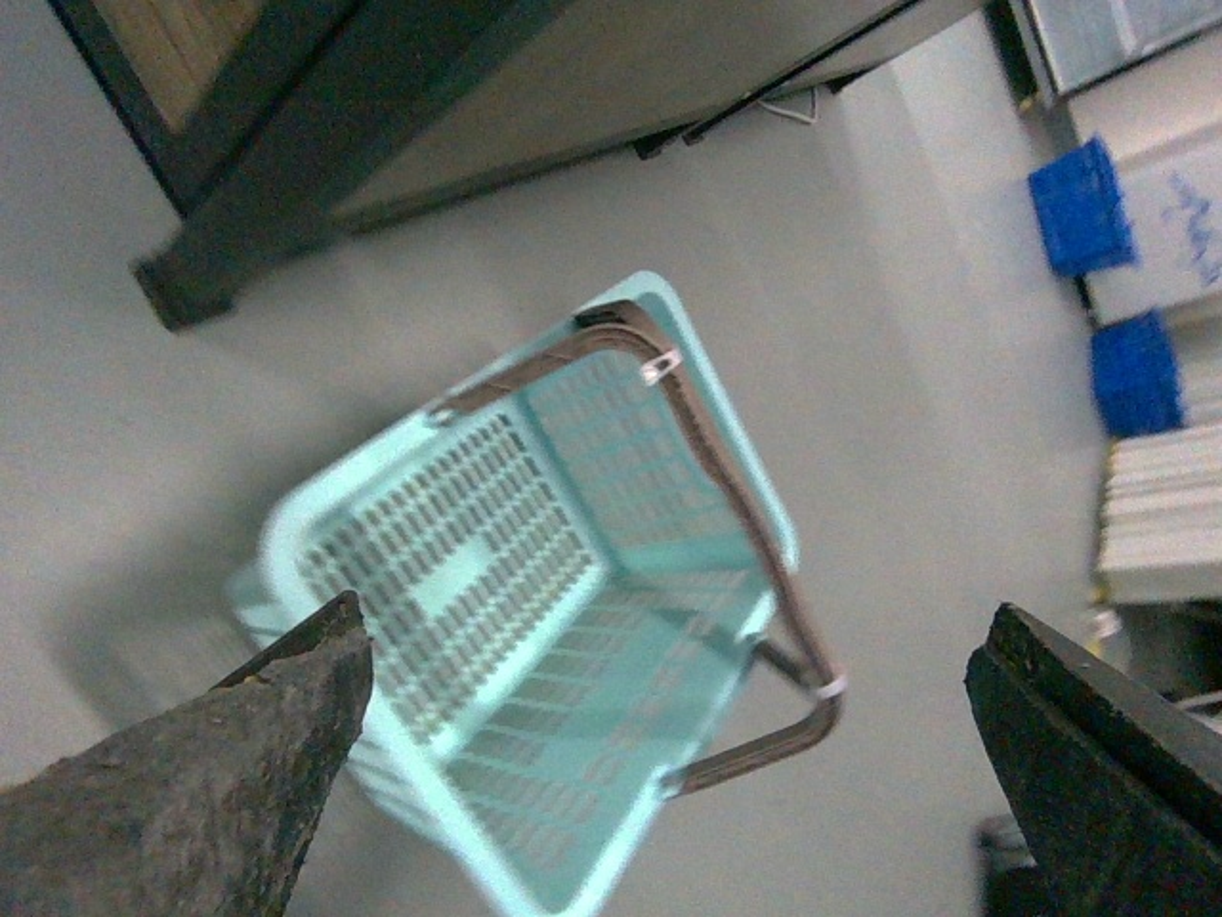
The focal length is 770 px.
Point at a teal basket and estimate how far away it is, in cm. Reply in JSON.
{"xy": [592, 430], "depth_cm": 69.8}
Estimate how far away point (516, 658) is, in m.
0.664
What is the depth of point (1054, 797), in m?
0.083
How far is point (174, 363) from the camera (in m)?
0.540
